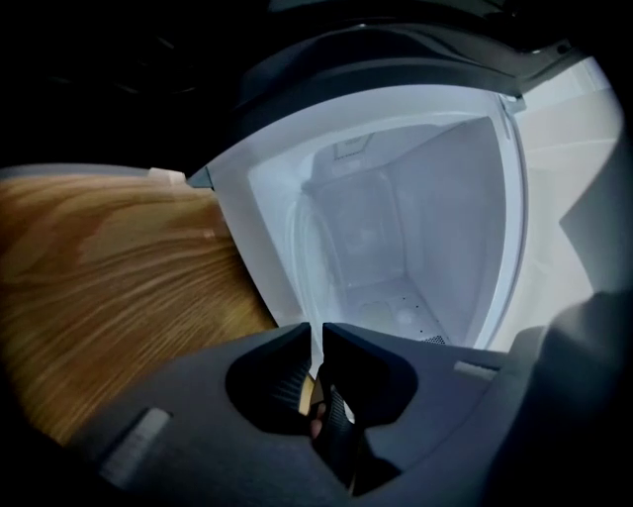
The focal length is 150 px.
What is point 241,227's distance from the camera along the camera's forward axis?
0.094 metres

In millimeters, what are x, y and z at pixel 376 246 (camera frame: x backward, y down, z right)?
(-351, -12, 144)

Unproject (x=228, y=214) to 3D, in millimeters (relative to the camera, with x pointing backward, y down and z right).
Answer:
(-92, -25, -60)

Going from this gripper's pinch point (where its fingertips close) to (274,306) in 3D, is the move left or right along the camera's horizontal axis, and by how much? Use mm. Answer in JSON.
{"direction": "left", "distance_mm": 43}

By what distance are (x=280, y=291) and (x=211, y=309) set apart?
50mm

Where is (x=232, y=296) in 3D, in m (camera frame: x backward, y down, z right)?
(-0.104, 0.035, -0.065)

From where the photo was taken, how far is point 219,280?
9.6 centimetres

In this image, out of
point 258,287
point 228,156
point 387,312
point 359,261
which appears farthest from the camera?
point 359,261

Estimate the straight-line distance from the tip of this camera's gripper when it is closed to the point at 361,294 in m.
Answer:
0.279

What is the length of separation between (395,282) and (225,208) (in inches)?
14.80

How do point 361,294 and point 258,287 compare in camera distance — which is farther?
point 361,294

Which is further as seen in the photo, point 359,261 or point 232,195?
point 359,261

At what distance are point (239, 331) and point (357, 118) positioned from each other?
0.529 ft

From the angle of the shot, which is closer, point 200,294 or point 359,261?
point 200,294

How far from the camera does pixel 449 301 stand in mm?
176

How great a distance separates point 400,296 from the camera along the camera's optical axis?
0.302m

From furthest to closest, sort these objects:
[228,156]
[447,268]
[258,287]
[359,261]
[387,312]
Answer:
[359,261], [387,312], [447,268], [258,287], [228,156]

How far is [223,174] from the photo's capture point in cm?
8.2

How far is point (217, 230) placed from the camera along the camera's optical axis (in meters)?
0.104

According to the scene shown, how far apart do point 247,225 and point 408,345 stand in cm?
11.6

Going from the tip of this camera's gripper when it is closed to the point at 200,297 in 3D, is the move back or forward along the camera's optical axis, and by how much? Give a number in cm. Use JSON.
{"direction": "back", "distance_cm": 3.2}

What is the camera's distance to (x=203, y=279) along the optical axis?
0.084 meters

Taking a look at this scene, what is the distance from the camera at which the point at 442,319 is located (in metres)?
0.194

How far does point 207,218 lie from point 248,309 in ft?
0.264

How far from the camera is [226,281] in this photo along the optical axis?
10.2 cm

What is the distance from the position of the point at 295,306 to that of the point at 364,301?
272 millimetres

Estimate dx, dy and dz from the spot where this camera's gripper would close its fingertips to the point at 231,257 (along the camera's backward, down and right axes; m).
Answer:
(-0.003, -0.048, -0.078)
